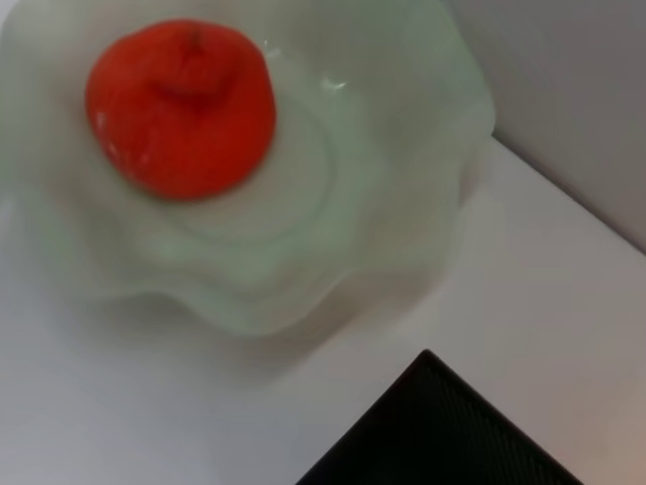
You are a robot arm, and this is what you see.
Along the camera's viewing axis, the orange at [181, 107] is three hundred fifty-nine millimetres out.
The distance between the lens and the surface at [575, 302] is three hundred eighty-seven millimetres.
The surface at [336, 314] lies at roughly three hundred seventy-six millimetres from the camera.
